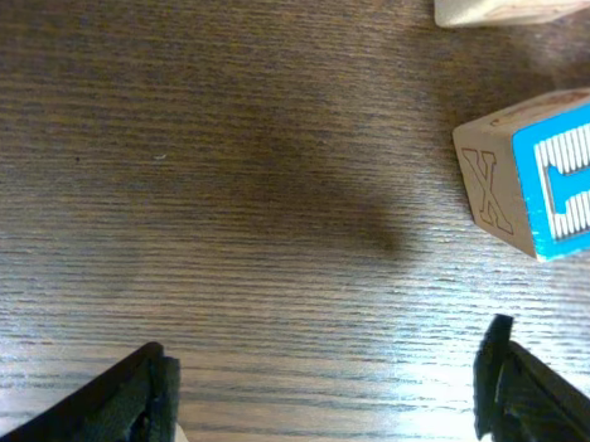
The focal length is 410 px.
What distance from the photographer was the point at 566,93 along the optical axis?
0.095 metres

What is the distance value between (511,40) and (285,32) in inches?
2.28

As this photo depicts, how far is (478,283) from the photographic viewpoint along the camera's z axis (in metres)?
0.120

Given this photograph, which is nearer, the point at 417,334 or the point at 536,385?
the point at 536,385

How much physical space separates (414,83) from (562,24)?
0.041m

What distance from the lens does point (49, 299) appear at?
0.117 m

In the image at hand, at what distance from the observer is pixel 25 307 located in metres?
0.118

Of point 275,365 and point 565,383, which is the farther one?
point 275,365

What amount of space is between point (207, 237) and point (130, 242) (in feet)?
0.070

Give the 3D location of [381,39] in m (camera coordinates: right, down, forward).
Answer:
(0.022, -0.046, 0.102)

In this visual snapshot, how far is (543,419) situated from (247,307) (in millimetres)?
77

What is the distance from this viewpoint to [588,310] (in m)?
0.123

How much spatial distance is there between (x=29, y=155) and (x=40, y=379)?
67 mm

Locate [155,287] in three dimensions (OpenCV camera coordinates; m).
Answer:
(-0.040, 0.019, 0.117)

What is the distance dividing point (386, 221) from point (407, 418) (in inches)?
2.65

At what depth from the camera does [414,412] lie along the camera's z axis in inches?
5.15

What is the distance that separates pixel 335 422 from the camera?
5.15 inches

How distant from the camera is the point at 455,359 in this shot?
12.6 centimetres

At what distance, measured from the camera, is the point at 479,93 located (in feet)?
0.347

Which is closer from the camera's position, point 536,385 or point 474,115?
point 536,385

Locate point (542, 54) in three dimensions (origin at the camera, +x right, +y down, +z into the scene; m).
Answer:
(0.064, -0.043, 0.104)
